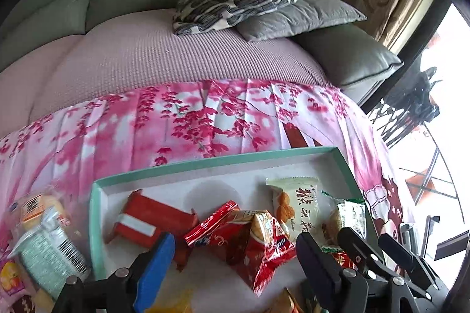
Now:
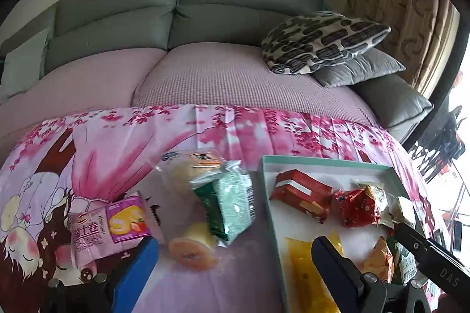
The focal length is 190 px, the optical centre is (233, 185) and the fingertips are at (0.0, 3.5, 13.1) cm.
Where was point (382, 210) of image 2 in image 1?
[304, 230]
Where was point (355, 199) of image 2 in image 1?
[230, 239]
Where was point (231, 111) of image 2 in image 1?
[101, 106]
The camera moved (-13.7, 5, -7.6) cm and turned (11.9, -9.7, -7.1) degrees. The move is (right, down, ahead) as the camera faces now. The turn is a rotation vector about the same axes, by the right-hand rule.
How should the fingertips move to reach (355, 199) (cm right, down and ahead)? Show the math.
In image 1: (230, 239)
Lens distortion: too large to triangulate
Depth ≈ 20.0 cm
Right of the camera ≈ 15.1 cm
Down from the camera ≈ 1.7 cm
From the fingertips = (right, down, depth) − fingertips = (15.1, 1.7, 20.0) − (0.0, 3.5, 13.1) = (15.1, -1.8, 6.9) cm
Would the fingertips close on that exact spot? no
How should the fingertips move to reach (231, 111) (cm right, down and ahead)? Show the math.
In image 1: (101, 106)
Lens distortion: too large to triangulate
Depth ≈ 33.6 cm
Right of the camera ≈ -0.4 cm
Down from the camera ≈ -13.7 cm
From the fingertips = (right, down, depth) − fingertips = (-0.4, -13.7, 33.6) − (0.0, 3.5, 13.1) = (-0.4, -17.2, 20.5) cm
Would the fingertips close on that exact spot? no
